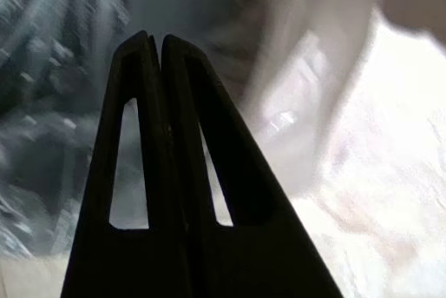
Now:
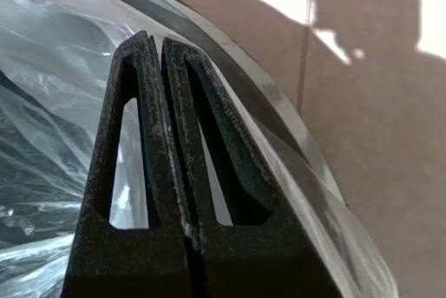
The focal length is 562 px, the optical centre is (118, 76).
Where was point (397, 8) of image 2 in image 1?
out of view
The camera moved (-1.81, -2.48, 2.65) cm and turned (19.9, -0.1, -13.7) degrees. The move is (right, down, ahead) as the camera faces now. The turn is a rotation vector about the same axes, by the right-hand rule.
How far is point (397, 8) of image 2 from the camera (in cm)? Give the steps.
In image 1: out of view, so can't triangulate
Depth ≈ 37.7 cm
